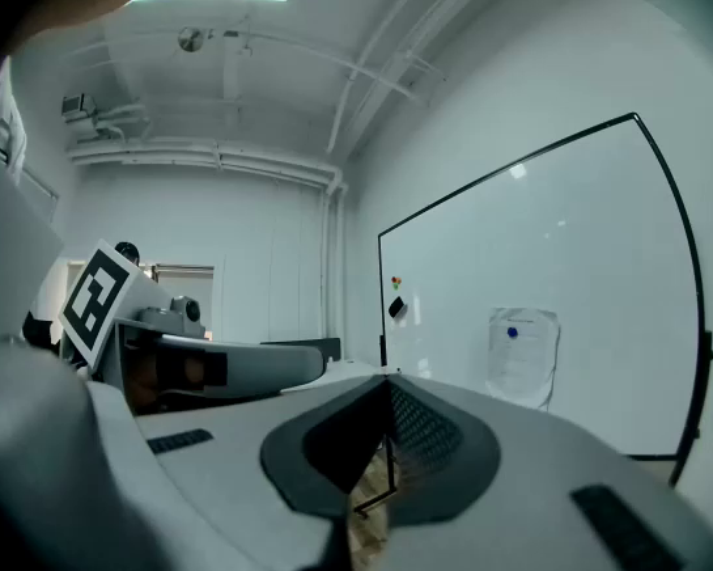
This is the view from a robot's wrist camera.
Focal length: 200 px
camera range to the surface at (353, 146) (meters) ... 2.15
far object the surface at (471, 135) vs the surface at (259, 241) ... surface at (259, 241)
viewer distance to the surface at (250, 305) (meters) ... 1.87
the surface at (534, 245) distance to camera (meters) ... 0.41
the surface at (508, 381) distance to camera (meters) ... 0.45
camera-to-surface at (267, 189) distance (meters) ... 2.05
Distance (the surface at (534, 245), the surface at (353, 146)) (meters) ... 2.44
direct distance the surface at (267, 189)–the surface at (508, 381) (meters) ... 2.57
